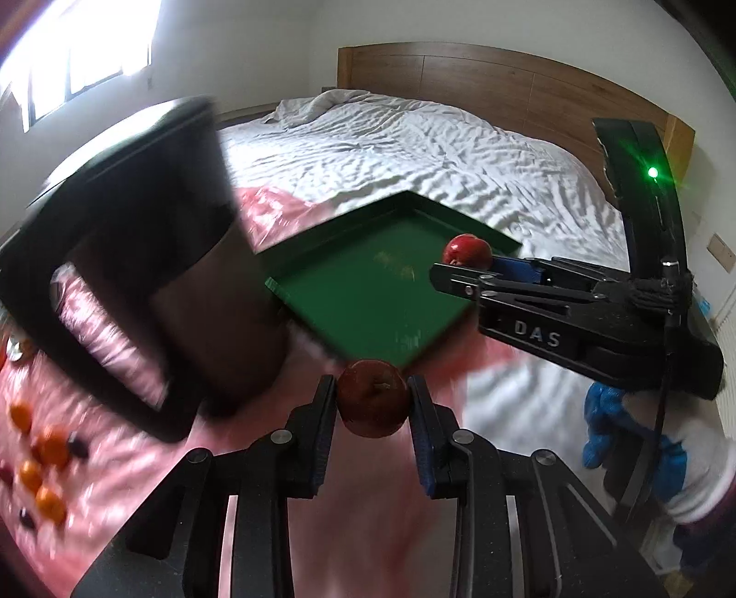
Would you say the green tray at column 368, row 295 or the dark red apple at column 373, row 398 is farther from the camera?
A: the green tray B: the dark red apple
A
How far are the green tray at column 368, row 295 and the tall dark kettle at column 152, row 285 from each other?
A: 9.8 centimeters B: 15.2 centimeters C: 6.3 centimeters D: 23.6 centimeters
D
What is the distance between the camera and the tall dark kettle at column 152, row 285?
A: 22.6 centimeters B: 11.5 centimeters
B
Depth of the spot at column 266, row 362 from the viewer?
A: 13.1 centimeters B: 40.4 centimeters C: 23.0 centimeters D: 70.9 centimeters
C
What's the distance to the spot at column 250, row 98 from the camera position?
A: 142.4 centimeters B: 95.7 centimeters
A
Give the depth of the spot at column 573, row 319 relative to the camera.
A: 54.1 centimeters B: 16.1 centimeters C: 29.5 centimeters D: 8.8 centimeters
D
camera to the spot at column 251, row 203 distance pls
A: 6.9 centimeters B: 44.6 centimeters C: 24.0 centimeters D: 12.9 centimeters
B
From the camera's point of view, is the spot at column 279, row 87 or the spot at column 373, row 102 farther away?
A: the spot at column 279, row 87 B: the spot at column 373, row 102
A
